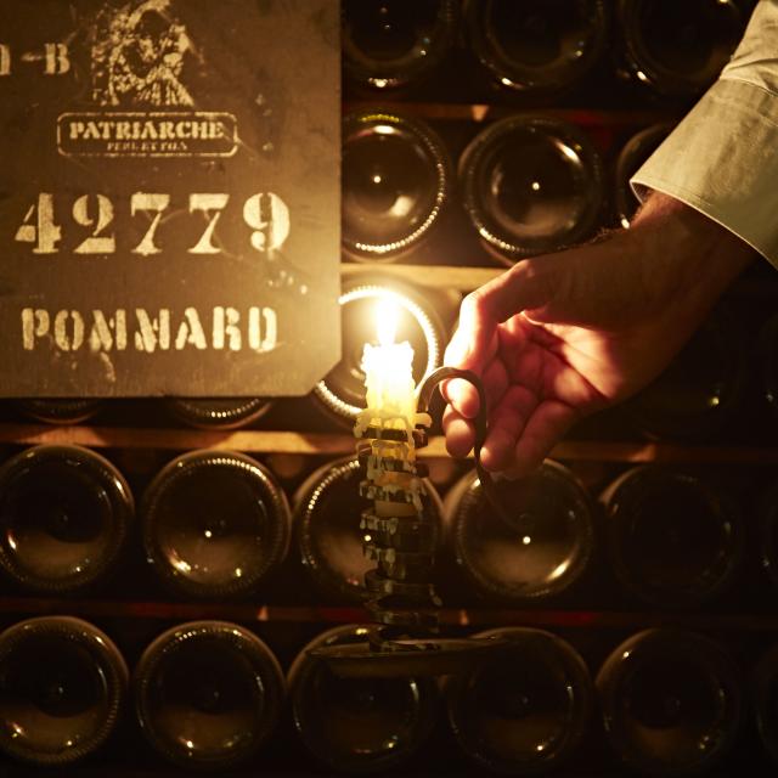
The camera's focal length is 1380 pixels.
Tell me how wide the wine bottle at x=525, y=539 is. (in mm) Answer: 82 mm
